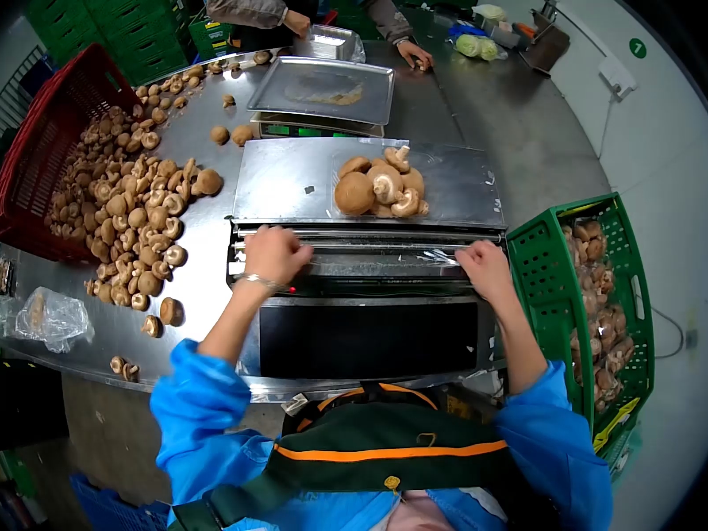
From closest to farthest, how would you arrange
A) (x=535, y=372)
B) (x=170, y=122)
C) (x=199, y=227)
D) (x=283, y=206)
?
(x=535, y=372)
(x=283, y=206)
(x=199, y=227)
(x=170, y=122)

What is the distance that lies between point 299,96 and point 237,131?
187 millimetres

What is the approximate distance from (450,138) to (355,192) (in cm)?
47.3

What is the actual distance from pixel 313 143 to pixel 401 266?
0.267m

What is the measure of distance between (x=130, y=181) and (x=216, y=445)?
26.93 inches

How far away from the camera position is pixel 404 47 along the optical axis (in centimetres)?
66.2

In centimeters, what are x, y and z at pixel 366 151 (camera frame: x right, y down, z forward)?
(2.5, -19.8, 44.7)

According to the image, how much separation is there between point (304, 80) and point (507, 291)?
0.635 m

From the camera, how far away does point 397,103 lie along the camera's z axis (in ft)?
2.214

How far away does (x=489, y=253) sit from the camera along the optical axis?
0.356 m

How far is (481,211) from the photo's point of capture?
44.2 centimetres

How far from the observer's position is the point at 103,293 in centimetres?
47.9

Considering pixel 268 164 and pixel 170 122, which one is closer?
pixel 268 164

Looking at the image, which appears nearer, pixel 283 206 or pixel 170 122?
pixel 283 206

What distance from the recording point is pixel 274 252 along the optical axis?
31.2 cm

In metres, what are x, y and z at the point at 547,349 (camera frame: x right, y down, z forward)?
(0.421, 0.178, 0.458)

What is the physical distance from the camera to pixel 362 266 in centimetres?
41.3

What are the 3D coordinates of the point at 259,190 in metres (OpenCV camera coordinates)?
(-0.156, -0.127, 0.426)

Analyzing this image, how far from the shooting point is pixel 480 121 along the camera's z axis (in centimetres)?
69.4

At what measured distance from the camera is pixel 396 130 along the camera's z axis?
655mm

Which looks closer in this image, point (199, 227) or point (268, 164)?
point (268, 164)

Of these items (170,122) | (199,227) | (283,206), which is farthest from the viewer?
(170,122)

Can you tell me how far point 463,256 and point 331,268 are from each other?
0.201m
